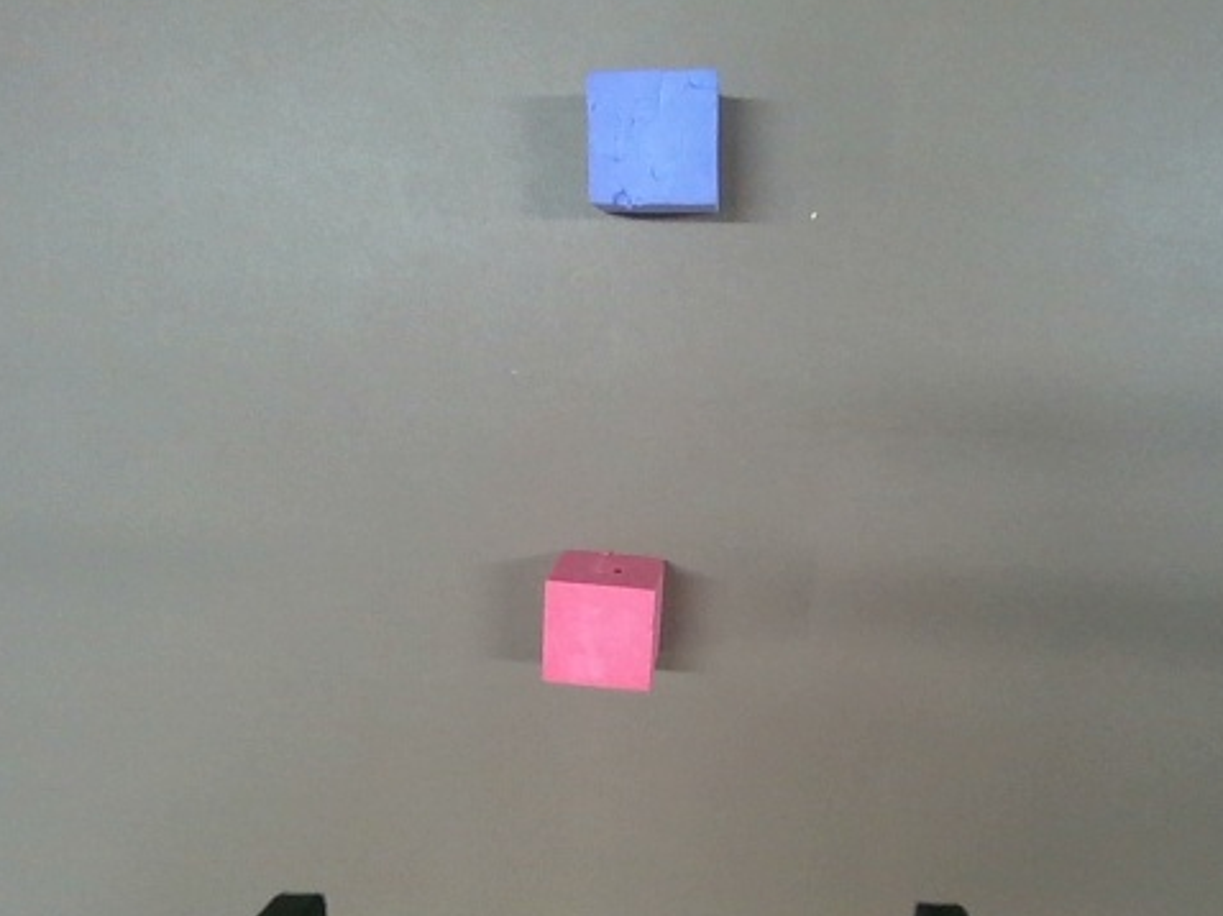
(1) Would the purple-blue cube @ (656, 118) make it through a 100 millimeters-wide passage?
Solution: yes
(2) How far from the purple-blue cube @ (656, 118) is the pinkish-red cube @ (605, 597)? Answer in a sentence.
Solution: They're about 236 millimeters apart.
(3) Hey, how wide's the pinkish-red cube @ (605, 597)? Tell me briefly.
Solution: 61 millimeters or so.
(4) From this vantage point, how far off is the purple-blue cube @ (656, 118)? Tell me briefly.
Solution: Roughly 461 millimeters from the viewpoint.
